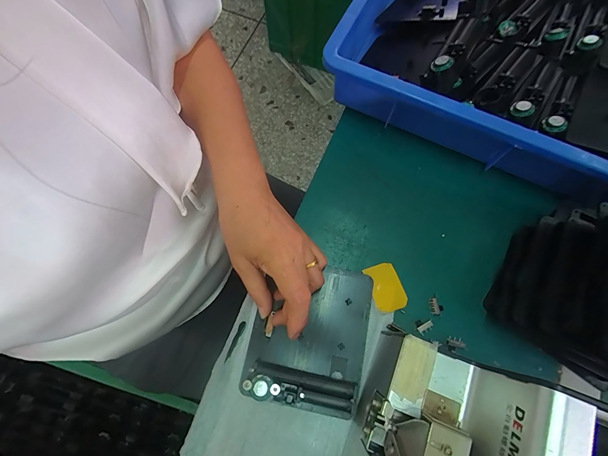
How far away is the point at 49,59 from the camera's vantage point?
166 mm

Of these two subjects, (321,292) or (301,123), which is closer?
(321,292)

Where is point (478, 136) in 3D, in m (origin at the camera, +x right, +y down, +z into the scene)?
(0.171, -0.089, 0.292)

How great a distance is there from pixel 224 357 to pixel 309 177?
92.8 cm

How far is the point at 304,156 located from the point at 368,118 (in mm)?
824

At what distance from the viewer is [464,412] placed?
8.24 inches

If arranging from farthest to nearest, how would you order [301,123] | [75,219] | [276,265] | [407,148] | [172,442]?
[301,123] → [172,442] → [407,148] → [276,265] → [75,219]

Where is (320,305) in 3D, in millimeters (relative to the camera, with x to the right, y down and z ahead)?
(17, 79, 304)

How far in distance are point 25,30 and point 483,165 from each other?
1.302ft

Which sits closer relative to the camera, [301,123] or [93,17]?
[93,17]

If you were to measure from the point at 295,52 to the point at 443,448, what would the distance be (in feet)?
4.651

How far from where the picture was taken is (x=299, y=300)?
0.780 feet

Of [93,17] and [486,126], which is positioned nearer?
[93,17]

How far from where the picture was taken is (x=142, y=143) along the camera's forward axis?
0.729 ft

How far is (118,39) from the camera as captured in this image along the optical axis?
7.90 inches

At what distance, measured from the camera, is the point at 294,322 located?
24.6cm

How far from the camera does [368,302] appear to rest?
0.993 feet

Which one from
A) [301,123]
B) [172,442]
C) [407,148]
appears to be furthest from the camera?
[301,123]

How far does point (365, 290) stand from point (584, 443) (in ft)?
0.598

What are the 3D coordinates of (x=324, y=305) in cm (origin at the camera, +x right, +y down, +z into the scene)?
(2.1, 7.9, 30.3)

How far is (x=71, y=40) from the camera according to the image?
0.175m

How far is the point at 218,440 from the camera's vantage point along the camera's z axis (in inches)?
10.35

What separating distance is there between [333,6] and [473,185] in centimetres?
102.8
